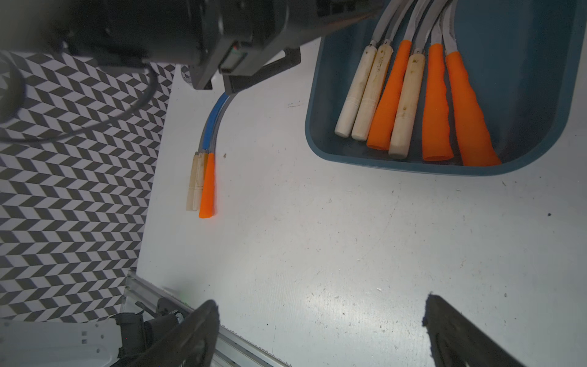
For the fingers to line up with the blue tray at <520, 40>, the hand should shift 23 centimeters right.
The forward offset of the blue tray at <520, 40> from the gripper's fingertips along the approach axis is 21 centimeters.
